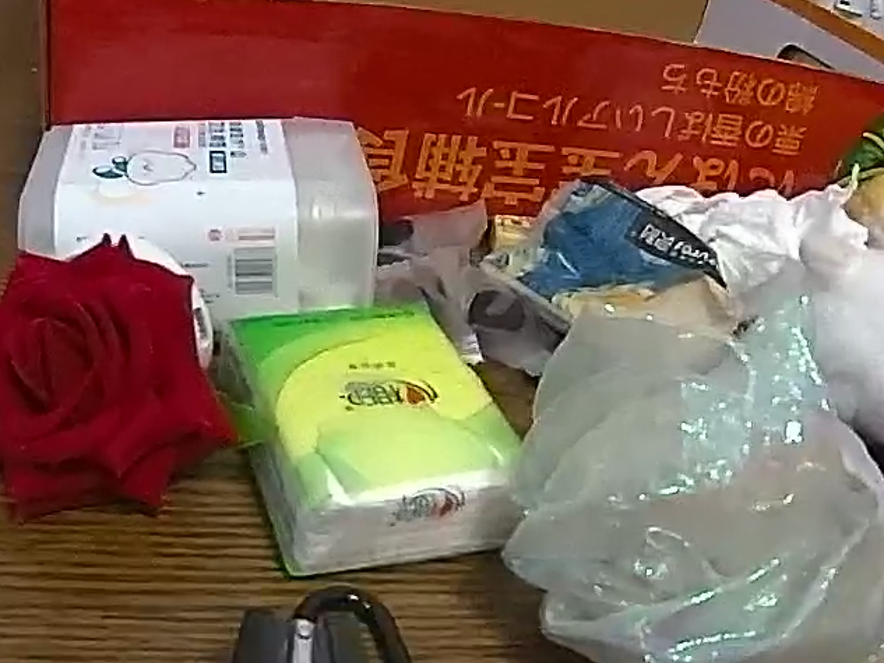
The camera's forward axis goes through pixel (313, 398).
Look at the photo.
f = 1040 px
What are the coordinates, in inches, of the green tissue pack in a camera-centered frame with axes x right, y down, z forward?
(0.6, 0.5, 7.9)
